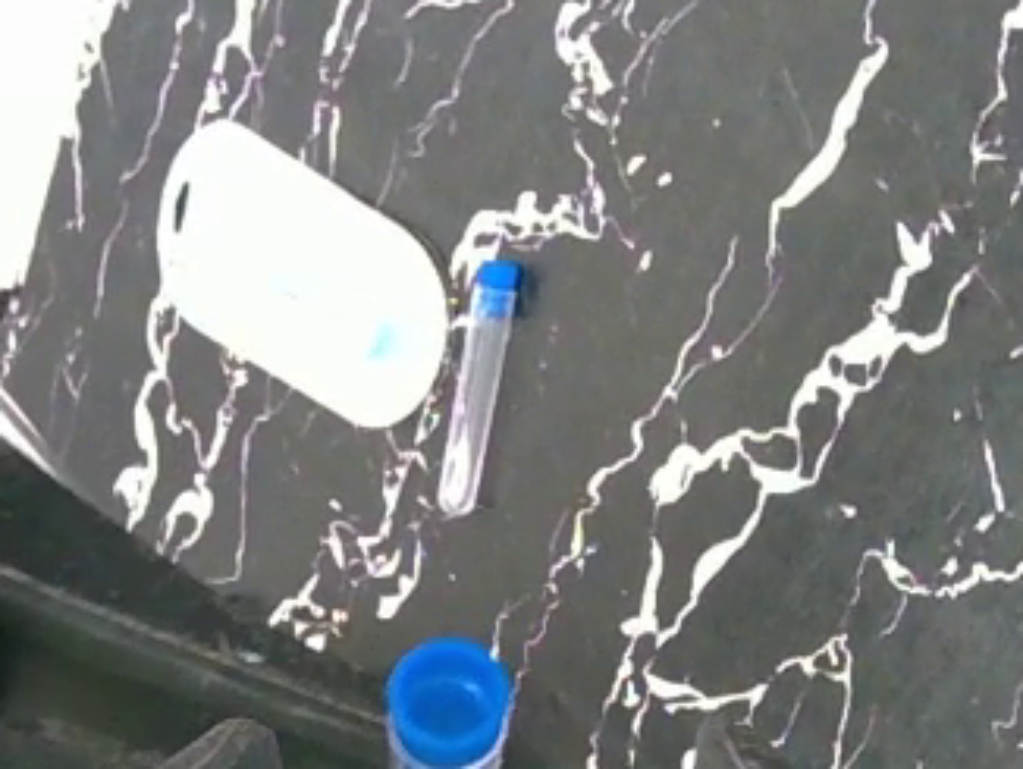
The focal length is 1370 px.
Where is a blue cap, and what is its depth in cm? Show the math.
Pixel: (450, 682)
Edges: (387, 704), (509, 704)
Span in pixels = 509 − 387 = 122 px
Real span ≈ 1.3 cm
Depth = focal length × real span ÷ span in pixels = 1370 × 1.3 ÷ 122 = 14.6 cm
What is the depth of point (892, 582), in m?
0.363
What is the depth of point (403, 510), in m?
0.481
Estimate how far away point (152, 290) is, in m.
0.563
